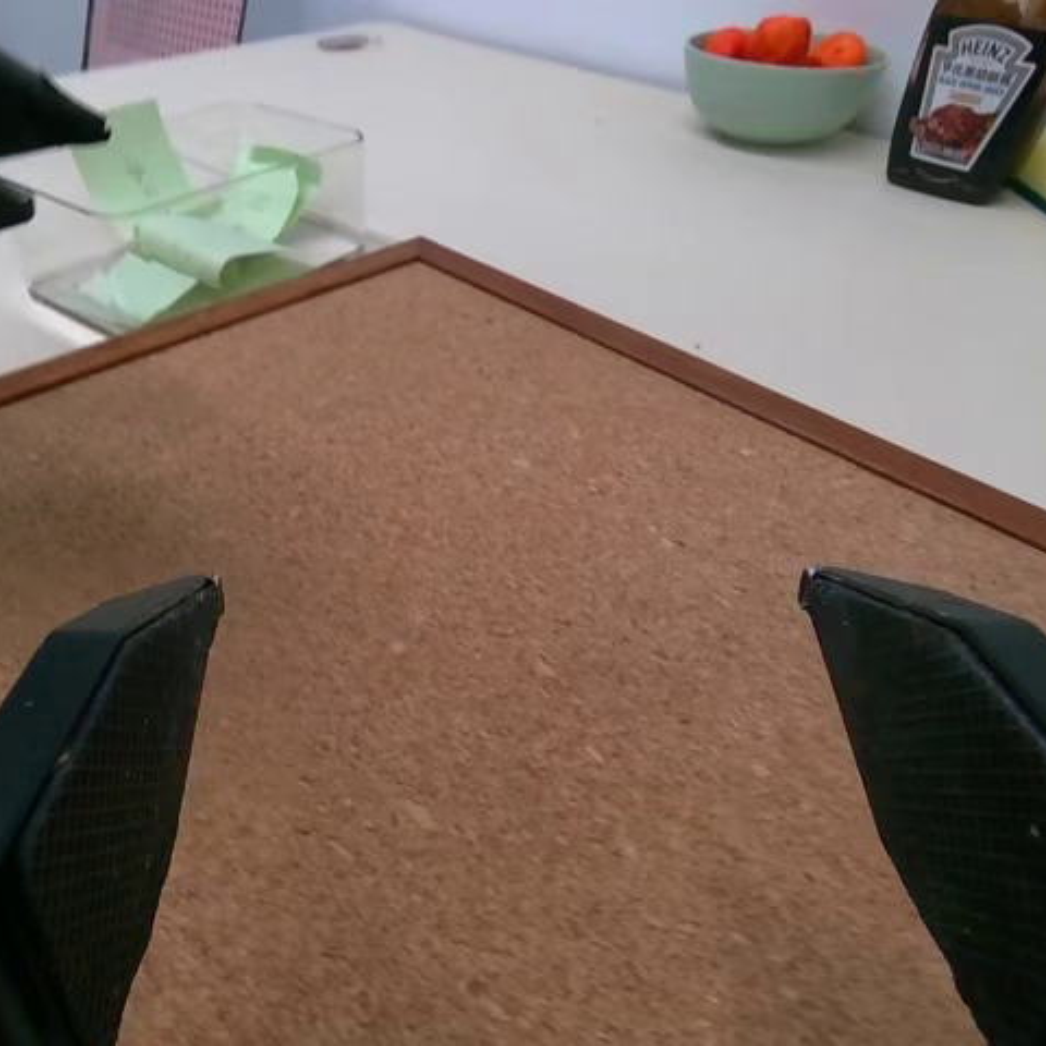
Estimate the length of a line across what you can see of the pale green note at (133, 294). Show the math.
Real size ≈ 2.7 cm
Opposite edges: (125, 314), (149, 260)
Size in pixels = sqrt((149 - 125)^2 + (314 - 260)^2) = 59 px
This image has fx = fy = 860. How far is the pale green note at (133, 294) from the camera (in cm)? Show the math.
Depth = focal length * real size / size in pixels = 860 * 2.7 / 59 = 39.4 cm
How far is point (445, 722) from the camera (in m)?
0.20
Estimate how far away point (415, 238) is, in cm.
41.5
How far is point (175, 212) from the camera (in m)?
0.37
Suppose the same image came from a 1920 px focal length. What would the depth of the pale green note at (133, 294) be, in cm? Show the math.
Depth = focal length * real size / size in pixels = 1920 * 2.7 / 59 = 87.9 cm
